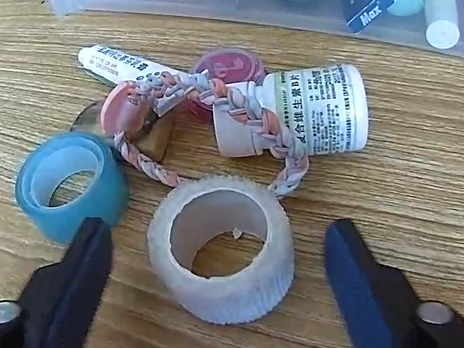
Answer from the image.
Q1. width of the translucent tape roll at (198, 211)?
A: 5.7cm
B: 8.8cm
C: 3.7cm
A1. C: 3.7cm

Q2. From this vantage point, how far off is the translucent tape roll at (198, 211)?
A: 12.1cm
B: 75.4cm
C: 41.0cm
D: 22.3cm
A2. A: 12.1cm

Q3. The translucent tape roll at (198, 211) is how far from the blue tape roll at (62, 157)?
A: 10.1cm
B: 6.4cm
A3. B: 6.4cm

